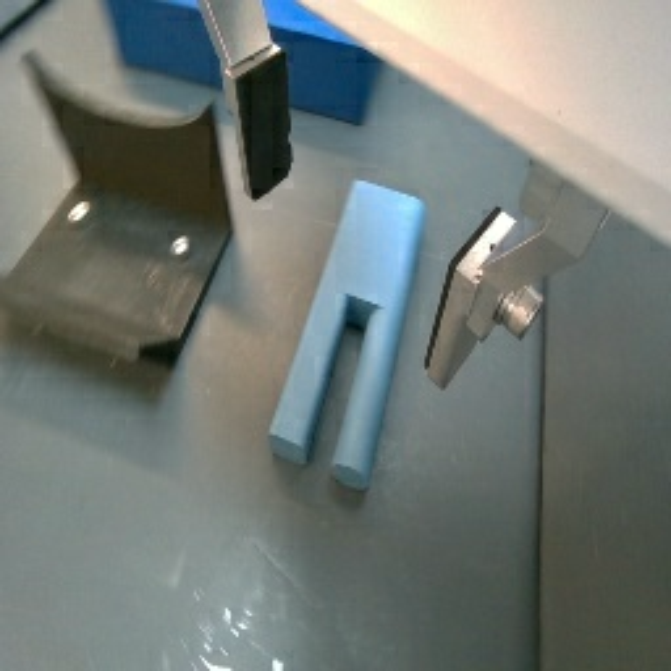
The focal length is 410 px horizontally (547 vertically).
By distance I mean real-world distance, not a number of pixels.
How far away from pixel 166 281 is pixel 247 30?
0.157m

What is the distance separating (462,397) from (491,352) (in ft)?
0.104

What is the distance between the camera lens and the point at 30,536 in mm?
195

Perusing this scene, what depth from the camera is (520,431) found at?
22.4 centimetres

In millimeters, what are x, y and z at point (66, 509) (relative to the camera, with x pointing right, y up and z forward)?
(-129, -65, 201)

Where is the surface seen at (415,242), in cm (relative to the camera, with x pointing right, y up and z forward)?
(5.6, 4.4, 26.0)

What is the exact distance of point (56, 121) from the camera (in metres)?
0.260

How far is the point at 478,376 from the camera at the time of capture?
23.9cm

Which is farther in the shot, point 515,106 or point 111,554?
point 111,554

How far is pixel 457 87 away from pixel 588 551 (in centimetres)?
17.1

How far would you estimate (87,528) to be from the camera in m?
0.197

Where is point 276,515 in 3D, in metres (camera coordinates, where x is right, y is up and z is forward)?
(-0.025, -0.067, 0.202)

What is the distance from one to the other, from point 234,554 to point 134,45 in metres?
0.335

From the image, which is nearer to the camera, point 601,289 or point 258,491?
point 258,491

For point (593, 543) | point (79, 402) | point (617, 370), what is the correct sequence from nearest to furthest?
point (593, 543), point (617, 370), point (79, 402)

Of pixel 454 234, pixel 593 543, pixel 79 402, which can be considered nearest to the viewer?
pixel 593 543

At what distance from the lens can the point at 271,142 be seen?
145 millimetres

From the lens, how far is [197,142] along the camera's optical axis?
0.776ft

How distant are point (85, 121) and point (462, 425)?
26.6 centimetres

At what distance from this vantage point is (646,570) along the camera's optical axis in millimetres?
159

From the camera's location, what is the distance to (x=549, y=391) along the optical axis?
226mm

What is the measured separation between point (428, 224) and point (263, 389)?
0.148 m

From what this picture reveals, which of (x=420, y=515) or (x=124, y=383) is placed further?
(x=124, y=383)
